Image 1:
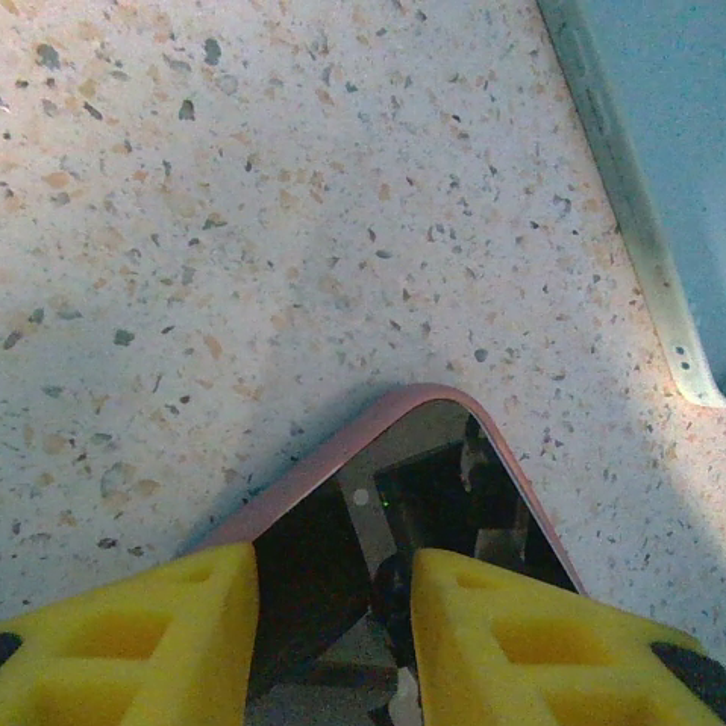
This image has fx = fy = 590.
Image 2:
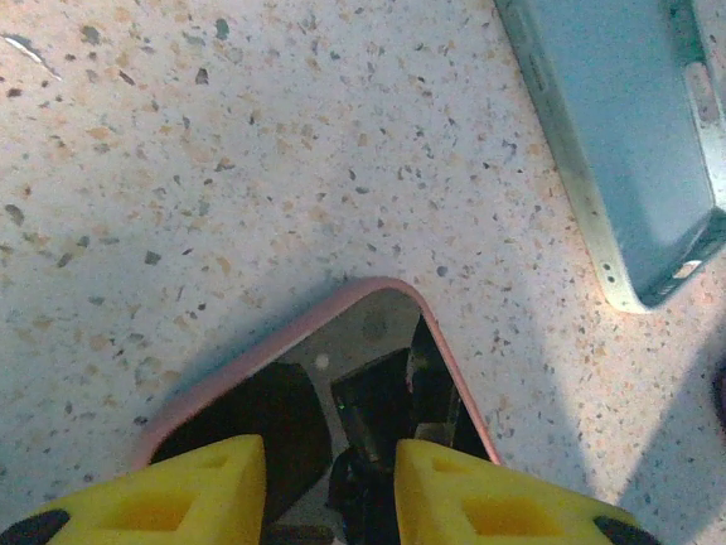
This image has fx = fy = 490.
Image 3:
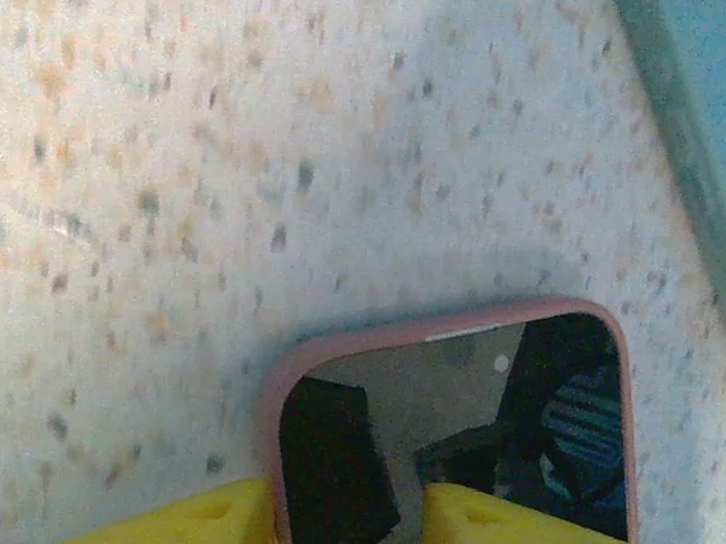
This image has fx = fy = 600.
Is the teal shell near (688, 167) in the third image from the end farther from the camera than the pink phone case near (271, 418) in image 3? Yes
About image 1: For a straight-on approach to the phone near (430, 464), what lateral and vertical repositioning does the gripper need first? 0.018 m right; 0.006 m up
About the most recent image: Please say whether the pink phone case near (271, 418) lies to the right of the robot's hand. No
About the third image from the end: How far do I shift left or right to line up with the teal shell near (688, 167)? 0.095 m right
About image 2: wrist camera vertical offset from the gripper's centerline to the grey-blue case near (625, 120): 0.048 m up
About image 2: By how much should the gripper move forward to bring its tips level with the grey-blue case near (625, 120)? 0.103 m
